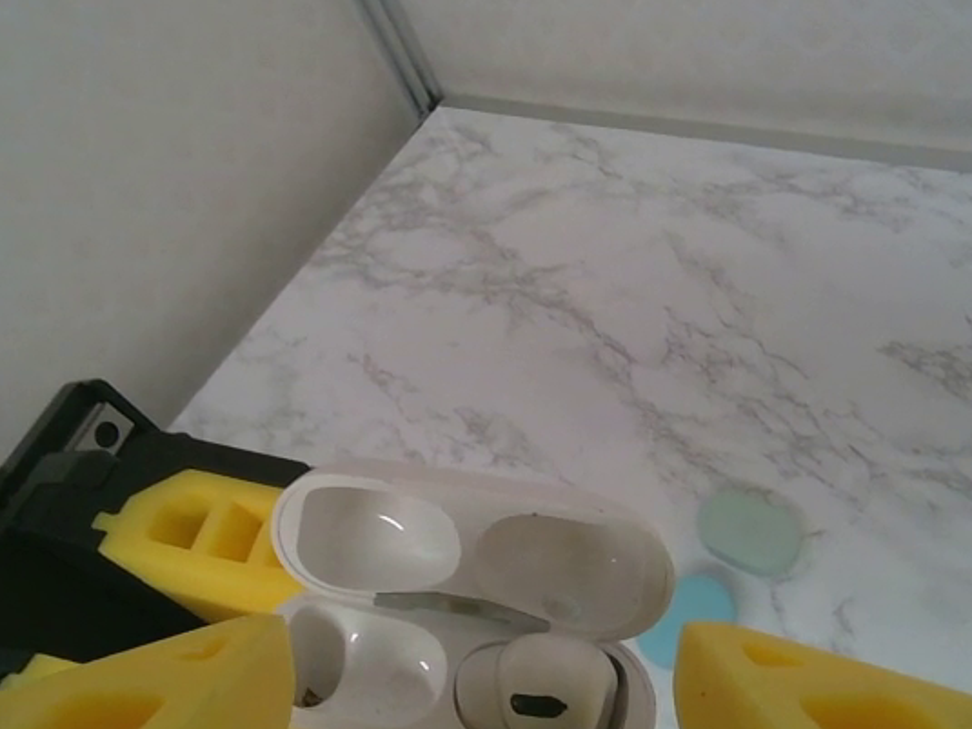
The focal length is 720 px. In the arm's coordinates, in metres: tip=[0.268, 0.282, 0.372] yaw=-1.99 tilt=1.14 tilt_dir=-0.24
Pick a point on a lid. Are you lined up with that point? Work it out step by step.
Lid: pixel (364, 529)
Where the gripper would land if lowered vertically: (505, 667)
Offset right in the picture: about -0.018 m
Offset up in the picture: about 0.019 m
Picture right, in the arm's axes = (cos(yaw), sin(yaw)) = (cos(-1.99), sin(-1.99)) = (-0.407, -0.913)
Picture up, in the arm's axes = (-sin(yaw), cos(yaw)) = (0.913, -0.407)
Move = offset right * picture right + offset up * picture up = -0.018 * (-0.407, -0.913) + 0.019 * (0.913, -0.407) = (0.025, 0.009) m
Target = tip + move = (0.268, 0.282) + (0.025, 0.009) = (0.293, 0.291) m
Length of the move = sqrt(0.025^2 + 0.009^2) = 0.027 m
Lined up (within 0.02 m)? 0.027 >= 0.02, so no
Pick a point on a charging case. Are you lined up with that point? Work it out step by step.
Charging case: pixel (426, 566)
Where the gripper would land if lowered vertically: (505, 667)
Offset right in the picture: about -0.011 m
Offset up in the picture: about 0.014 m
Picture right, in the arm's axes = (cos(yaw), sin(yaw)) = (cos(-1.99), sin(-1.99)) = (-0.407, -0.913)
Picture up, in the arm's axes = (-sin(yaw), cos(yaw)) = (0.913, -0.407)
Move = offset right * picture right + offset up * picture up = -0.011 * (-0.407, -0.913) + 0.014 * (0.913, -0.407) = (0.017, 0.004) m
Target = tip + move = (0.268, 0.282) + (0.017, 0.004) = (0.285, 0.286) m
Length of the move = sqrt(0.017^2 + 0.004^2) = 0.017 m
Lined up (within 0.02 m)? 0.017 < 0.02, so yes
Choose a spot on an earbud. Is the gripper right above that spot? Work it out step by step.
Earbud: pixel (542, 689)
Where the gripper would land if lowered vertically: (505, 667)
Offset right in the picture: about 0.005 m
Offset up in the picture: about -0.003 m
Picture right, in the arm's axes = (cos(yaw), sin(yaw)) = (cos(-1.99), sin(-1.99)) = (-0.407, -0.913)
Picture up, in the arm's axes = (-sin(yaw), cos(yaw)) = (0.913, -0.407)
Move = offset right * picture right + offset up * picture up = 0.005 * (-0.407, -0.913) + (-0.003) * (0.913, -0.407) = (-0.005, -0.003) m
Target = tip + move = (0.268, 0.282) + (-0.005, -0.003) = (0.263, 0.279) m
Length of the move = sqrt((-0.005)^2 + (-0.003)^2) = 0.006 m
Lined up (within 0.02 m)? 0.006 < 0.02, so yes
